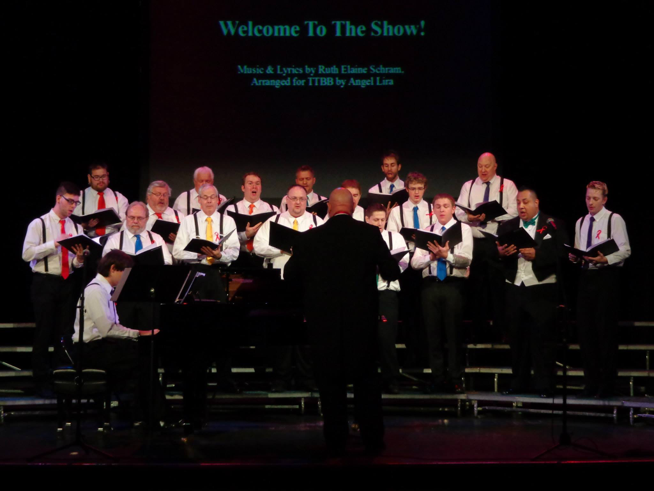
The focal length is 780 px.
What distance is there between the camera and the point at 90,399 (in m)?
5.71

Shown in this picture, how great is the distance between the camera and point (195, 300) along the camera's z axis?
5094 mm

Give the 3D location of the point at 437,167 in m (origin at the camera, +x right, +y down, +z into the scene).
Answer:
(1.12, -0.79, 7.91)

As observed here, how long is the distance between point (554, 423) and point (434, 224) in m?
1.90

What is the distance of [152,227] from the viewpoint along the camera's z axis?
6.48m

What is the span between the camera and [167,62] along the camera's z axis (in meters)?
7.95

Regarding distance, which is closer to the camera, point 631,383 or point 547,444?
point 547,444

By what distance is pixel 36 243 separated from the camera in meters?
6.53

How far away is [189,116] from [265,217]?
2076 millimetres

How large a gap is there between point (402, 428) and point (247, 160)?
3525 millimetres

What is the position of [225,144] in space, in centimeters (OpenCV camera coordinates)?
(-104, -104, 796)

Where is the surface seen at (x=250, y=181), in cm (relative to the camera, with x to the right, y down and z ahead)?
(-70, -59, 716)

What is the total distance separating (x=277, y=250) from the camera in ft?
21.4

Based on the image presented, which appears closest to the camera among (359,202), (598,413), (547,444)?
(547,444)

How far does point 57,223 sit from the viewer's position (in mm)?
6695

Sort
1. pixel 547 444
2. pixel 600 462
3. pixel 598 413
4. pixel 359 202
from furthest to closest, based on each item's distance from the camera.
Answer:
1. pixel 359 202
2. pixel 598 413
3. pixel 547 444
4. pixel 600 462

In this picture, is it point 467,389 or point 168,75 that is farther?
point 168,75

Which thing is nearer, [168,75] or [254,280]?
[254,280]

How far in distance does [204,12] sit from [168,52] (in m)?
0.55

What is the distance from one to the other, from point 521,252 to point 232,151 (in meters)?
3.22

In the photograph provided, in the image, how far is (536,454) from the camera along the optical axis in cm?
454

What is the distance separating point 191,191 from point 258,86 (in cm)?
132

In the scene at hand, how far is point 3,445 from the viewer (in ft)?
16.2
